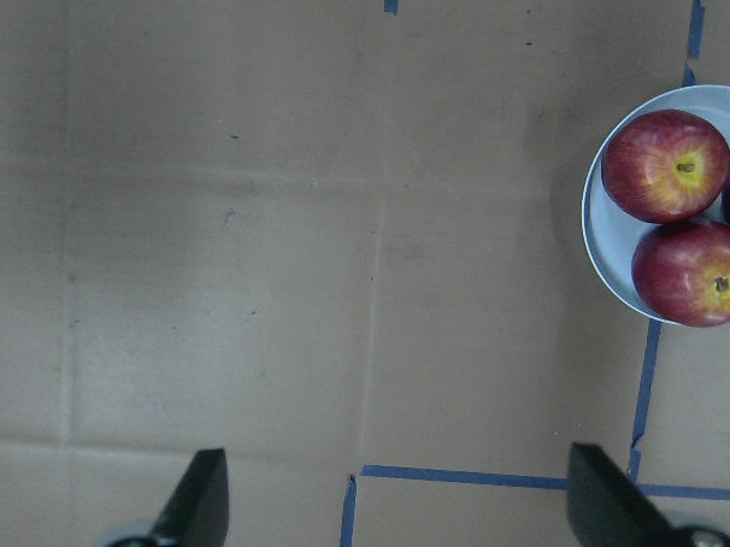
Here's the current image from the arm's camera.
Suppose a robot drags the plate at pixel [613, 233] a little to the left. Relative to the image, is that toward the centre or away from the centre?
Toward the centre.
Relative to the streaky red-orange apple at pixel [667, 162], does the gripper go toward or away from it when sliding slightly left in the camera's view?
Away from.
